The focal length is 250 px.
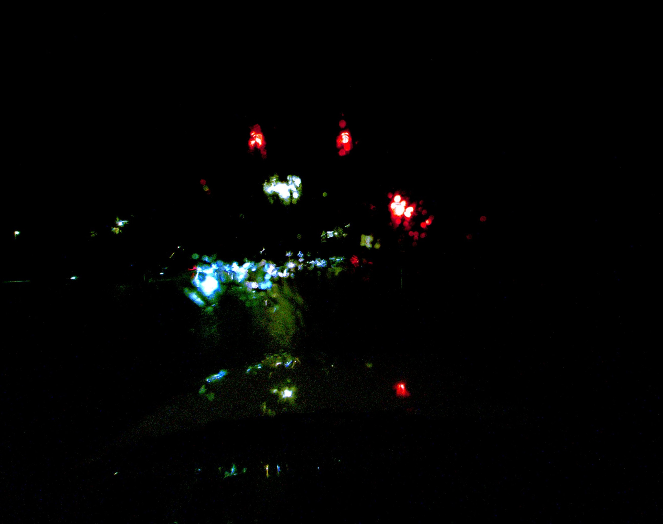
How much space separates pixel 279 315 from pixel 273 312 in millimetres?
454

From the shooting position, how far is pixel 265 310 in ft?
25.5

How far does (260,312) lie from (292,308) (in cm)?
96

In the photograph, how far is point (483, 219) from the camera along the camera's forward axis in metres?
5.17

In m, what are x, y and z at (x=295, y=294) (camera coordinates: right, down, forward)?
(-1.88, 1.55, 11.38)

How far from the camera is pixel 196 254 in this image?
3185cm

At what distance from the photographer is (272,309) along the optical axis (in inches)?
316

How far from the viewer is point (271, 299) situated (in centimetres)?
991

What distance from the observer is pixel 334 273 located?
70.7 metres

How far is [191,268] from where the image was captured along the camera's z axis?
35.7m

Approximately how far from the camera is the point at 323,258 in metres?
70.8

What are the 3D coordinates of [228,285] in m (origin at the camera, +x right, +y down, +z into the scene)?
(-8.23, 1.88, 18.92)

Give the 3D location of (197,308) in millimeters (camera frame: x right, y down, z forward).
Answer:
(-4621, 1572, 8277)

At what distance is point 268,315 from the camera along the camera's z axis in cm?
716
